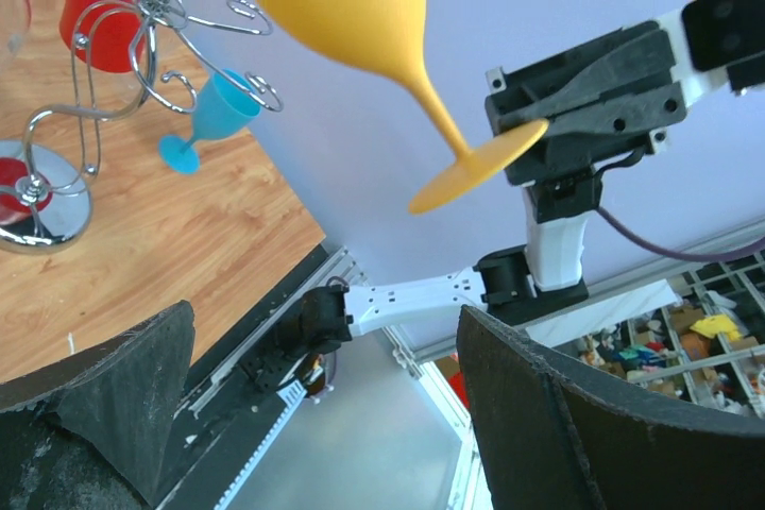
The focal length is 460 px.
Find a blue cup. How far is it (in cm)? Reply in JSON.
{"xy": [226, 111], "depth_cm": 65.2}
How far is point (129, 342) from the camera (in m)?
0.105
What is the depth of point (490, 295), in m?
0.612
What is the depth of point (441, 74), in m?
0.773
